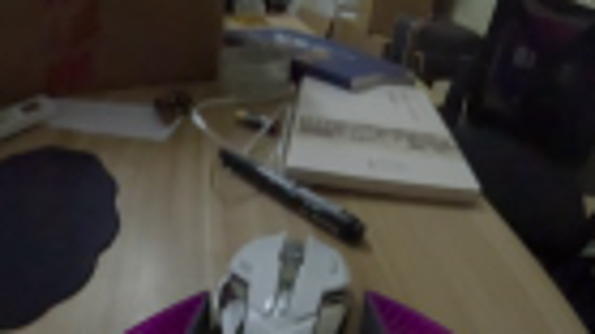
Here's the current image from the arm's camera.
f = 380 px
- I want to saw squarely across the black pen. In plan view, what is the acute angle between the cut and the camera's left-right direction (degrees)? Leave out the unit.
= 53
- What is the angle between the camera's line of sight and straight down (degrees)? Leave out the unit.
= 57
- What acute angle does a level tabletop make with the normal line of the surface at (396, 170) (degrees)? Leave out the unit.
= 89
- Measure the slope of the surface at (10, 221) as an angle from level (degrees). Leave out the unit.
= 0
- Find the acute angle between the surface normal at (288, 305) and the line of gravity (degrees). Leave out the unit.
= 3
